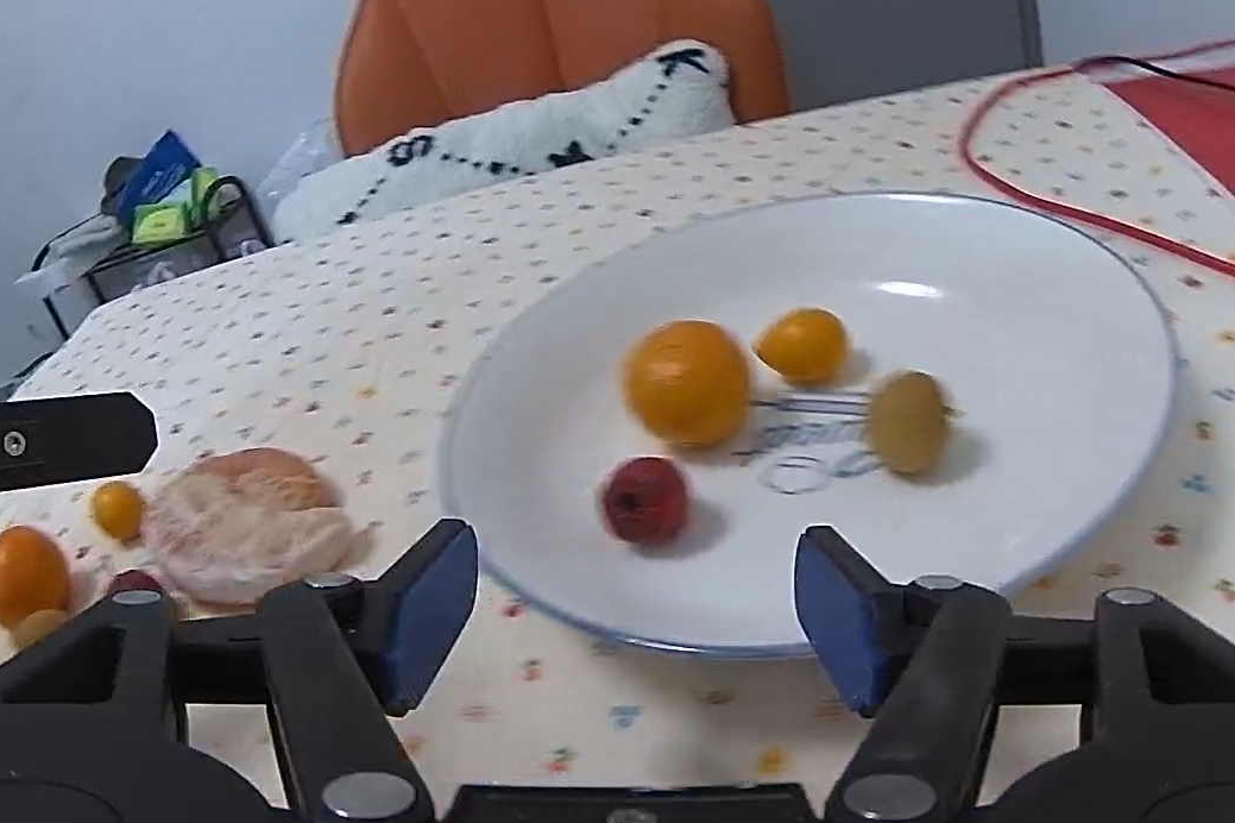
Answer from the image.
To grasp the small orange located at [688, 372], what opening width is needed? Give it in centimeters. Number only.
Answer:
3.7
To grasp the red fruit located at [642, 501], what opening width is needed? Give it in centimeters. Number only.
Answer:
2.3
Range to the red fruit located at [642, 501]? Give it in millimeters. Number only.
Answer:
229
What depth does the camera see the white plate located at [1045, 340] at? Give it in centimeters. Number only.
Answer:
24.6
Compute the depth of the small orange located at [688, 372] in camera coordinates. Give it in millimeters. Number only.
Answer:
253
